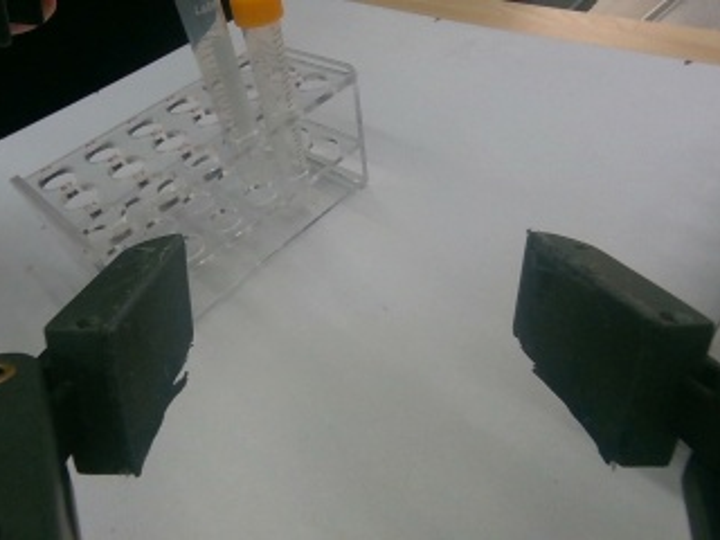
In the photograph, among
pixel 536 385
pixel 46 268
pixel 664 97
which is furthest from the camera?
pixel 664 97

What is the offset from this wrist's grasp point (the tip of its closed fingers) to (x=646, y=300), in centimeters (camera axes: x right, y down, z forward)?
(4.4, -0.2, -3.5)

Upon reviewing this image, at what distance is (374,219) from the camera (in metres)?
0.276

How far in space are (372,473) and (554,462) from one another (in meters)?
0.065

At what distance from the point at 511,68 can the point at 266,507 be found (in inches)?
13.31

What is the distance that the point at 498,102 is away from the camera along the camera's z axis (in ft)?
1.122

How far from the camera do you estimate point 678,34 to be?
0.415 m

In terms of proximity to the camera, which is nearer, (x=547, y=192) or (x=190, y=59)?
(x=547, y=192)

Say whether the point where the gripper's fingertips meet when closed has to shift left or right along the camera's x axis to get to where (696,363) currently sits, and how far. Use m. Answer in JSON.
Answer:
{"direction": "right", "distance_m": 0.049}

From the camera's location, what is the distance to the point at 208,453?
19.3 centimetres

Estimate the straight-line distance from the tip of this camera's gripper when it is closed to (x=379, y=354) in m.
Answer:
0.109

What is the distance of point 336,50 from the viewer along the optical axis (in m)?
0.426

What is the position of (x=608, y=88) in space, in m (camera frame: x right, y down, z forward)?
(0.164, -0.120, 0.337)

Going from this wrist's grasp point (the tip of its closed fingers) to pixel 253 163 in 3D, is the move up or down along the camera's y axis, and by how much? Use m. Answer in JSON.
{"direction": "up", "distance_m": 0.056}

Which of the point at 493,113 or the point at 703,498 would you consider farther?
the point at 493,113

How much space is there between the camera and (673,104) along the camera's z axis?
1.041 ft

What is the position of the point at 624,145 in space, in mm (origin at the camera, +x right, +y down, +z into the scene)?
(153, -73, 296)

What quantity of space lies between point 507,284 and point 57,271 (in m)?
0.250

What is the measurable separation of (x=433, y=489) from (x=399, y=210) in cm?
15.1

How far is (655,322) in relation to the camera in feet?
0.239

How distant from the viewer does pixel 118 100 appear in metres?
0.415

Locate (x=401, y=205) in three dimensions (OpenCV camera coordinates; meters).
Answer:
(0.023, -0.036, 0.281)

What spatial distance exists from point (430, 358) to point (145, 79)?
0.386 m

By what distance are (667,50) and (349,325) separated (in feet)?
1.171

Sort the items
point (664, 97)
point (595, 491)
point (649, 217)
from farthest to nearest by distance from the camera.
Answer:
point (664, 97)
point (649, 217)
point (595, 491)

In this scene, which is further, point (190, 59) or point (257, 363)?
point (190, 59)

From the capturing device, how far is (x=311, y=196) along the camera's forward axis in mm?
290
